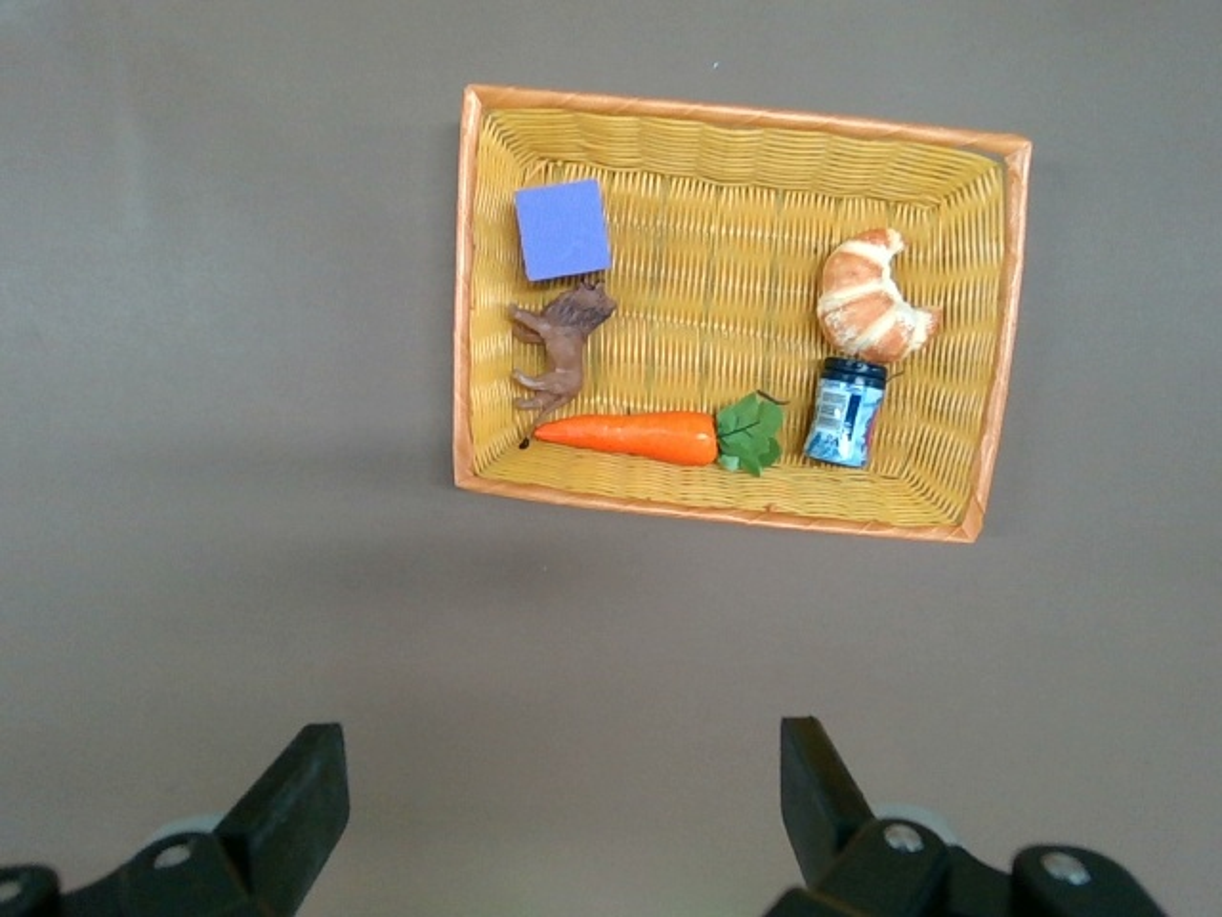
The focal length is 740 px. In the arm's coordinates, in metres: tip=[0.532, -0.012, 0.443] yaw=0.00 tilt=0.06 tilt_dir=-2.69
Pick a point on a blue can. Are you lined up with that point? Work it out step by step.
Blue can: pixel (850, 383)
Where the gripper would land: (624, 462)
Offset right in the picture ≈ 0.169 m
Offset up in the picture ≈ 0.060 m
Picture right, in the arm's axes = (cos(yaw), sin(yaw)) = (cos(0.00), sin(0.00)) = (1.000, 0.000)
Picture up, in the arm's axes = (-sin(yaw), cos(yaw)) = (0.000, 1.000)
Move = offset right × picture right + offset up × picture up = 0.169 × (1.000, 0.000) + 0.060 × (0.000, 1.000) = (0.169, 0.060) m
New position = tip + move = (0.532, -0.012) + (0.169, 0.060) = (0.701, 0.048) m
Distance to move = √(0.169² + 0.060²) = 0.179 m
Lined up (within 0.02 m)? 0.179 ≥ 0.02, so no
